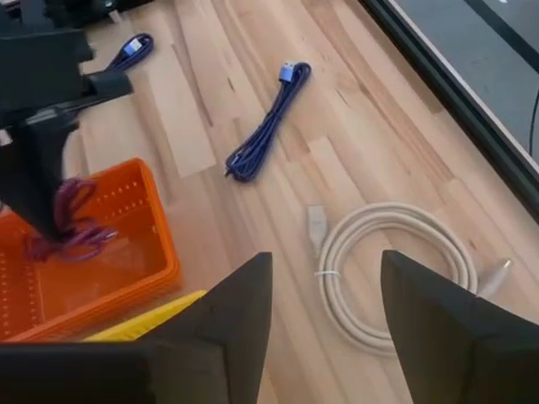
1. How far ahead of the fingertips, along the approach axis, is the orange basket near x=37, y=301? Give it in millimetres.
About 176 mm along the axis.
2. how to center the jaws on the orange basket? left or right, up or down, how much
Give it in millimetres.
Go 242 mm to the left and 139 mm down.
